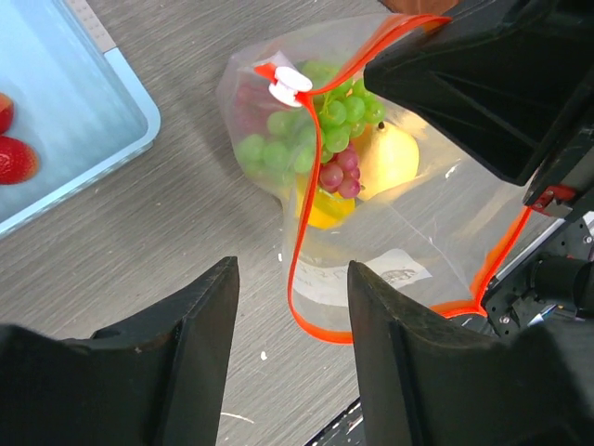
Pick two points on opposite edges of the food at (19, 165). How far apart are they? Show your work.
True size ≈ 3.3 cm
Endpoints: (19, 140), (19, 182)
Size in pixels = 182 - 140 = 42 px
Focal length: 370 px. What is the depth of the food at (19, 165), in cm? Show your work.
Distance = focal length * true size / size in pixels = 370 * 3.3 / 42 = 29.1 cm
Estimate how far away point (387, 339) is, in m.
0.08
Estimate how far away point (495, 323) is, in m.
0.47
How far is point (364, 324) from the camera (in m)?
0.11
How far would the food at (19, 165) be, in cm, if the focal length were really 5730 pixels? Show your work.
Distance = focal length * true size / size in pixels = 5730 * 3.3 / 42 = 450.2 cm
